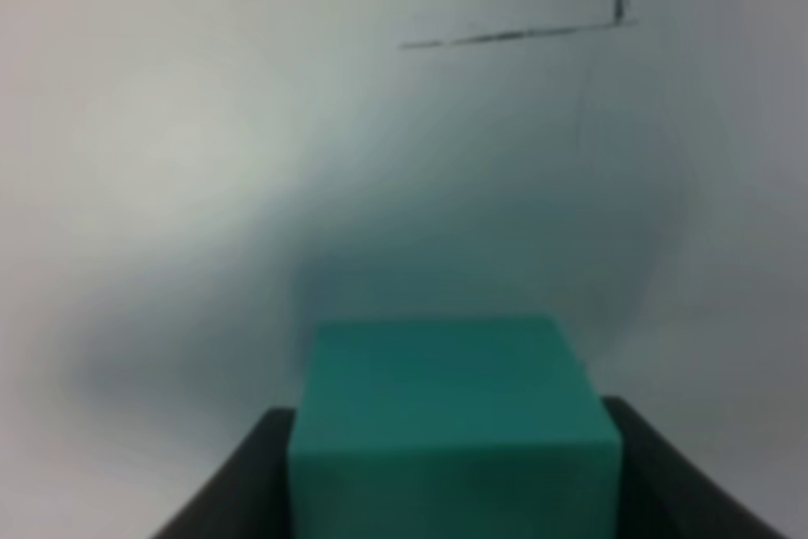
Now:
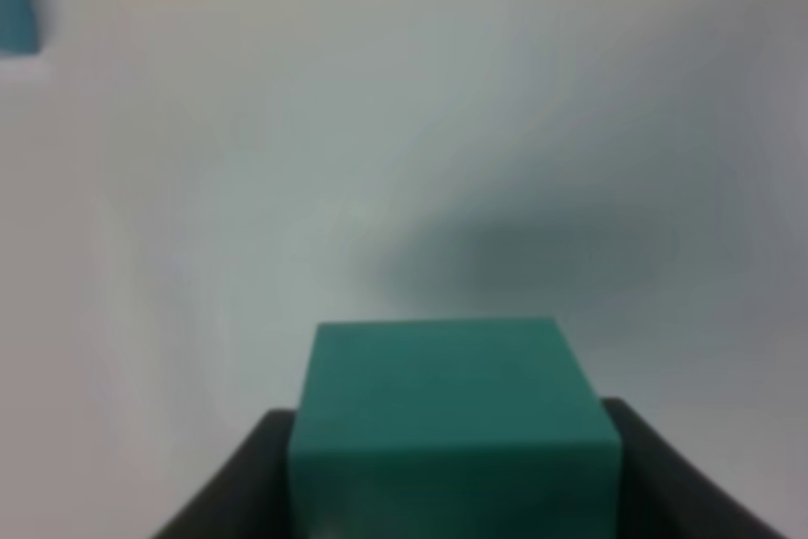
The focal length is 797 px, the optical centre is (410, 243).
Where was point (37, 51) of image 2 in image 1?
out of view
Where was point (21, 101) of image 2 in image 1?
out of view
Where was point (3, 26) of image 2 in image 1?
out of view
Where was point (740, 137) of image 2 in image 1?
[107, 424]
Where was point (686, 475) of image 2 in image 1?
on the gripper
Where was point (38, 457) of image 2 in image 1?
out of view
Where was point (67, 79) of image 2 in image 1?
out of view
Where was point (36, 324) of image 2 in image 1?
out of view
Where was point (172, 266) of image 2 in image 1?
out of view
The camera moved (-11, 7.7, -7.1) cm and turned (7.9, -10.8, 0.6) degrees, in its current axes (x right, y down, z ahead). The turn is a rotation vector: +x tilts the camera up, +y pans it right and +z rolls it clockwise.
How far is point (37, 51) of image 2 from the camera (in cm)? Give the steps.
Match in image 1: out of view, so can't triangulate
Depth ~ 23.0 cm
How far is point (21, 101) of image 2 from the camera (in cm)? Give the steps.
Match in image 1: out of view, so can't triangulate
Depth ~ 23.2 cm
